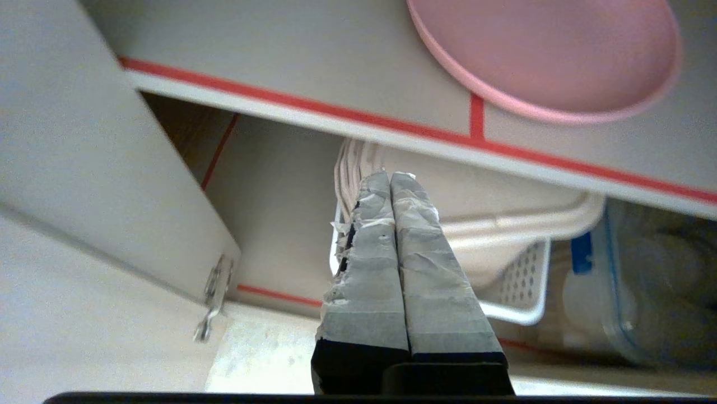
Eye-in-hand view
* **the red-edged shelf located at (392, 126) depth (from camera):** 23.0cm
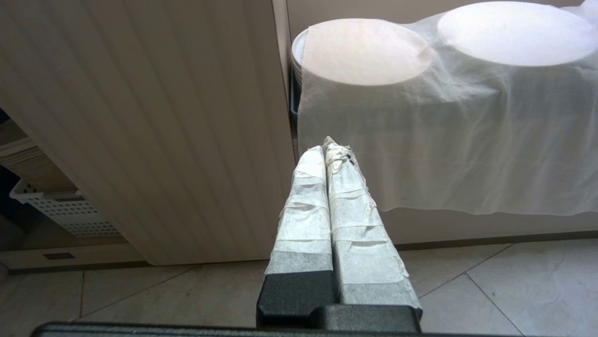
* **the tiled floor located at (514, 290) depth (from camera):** 68.5cm
